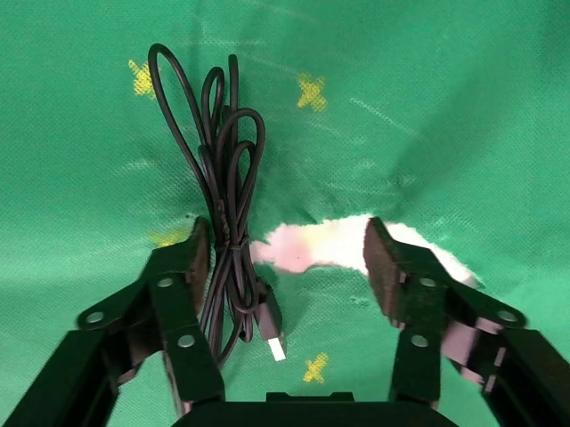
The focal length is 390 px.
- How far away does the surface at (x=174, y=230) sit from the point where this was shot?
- 164 mm
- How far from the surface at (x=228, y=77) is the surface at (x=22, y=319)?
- 140 mm
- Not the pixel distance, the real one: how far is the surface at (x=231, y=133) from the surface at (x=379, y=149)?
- 62 mm
